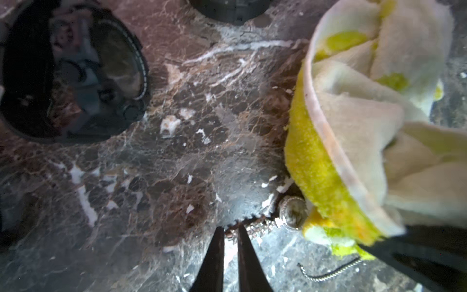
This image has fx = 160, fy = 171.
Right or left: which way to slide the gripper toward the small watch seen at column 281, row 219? right
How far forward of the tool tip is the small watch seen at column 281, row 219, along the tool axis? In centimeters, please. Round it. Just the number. 3
